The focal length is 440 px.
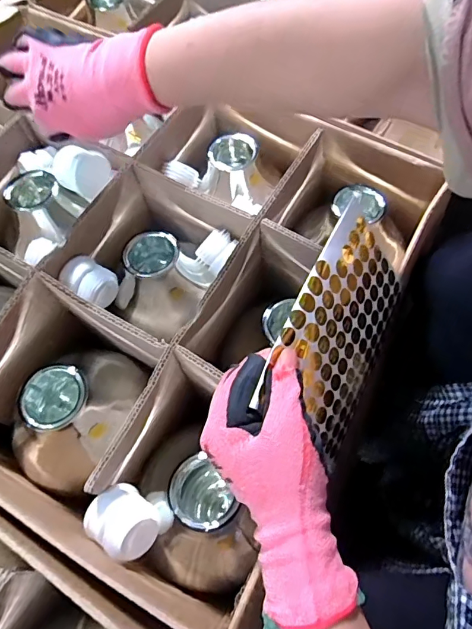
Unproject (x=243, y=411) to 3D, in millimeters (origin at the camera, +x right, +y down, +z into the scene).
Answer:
(5, 57, 256)

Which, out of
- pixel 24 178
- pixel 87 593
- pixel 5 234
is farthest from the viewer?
pixel 5 234

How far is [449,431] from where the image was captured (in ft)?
1.296

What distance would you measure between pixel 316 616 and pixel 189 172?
40.9 centimetres

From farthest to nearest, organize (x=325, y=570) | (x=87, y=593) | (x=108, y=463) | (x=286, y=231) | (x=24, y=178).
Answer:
(x=24, y=178) → (x=286, y=231) → (x=108, y=463) → (x=87, y=593) → (x=325, y=570)

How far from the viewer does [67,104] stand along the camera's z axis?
0.346 meters

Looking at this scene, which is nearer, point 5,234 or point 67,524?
point 67,524

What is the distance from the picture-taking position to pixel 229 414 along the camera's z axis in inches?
10.02

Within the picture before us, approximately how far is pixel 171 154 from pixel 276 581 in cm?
46.0

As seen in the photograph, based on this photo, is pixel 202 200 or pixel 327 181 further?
pixel 327 181

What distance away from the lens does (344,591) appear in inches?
9.44

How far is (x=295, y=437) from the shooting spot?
244 mm

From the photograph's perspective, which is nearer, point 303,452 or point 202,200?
point 303,452

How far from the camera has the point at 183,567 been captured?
0.344 meters

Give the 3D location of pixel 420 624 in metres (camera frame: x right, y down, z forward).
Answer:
(0.142, 0.239, 0.327)

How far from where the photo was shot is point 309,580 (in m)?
0.236

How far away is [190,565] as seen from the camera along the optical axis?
1.130 feet

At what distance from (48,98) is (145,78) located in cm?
8.7

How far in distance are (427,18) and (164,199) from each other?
0.296 meters

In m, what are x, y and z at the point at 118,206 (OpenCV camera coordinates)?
(-0.118, -0.109, 0.454)

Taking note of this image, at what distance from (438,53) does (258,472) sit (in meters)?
0.244

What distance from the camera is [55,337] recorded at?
0.431m

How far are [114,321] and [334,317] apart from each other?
18.0 centimetres
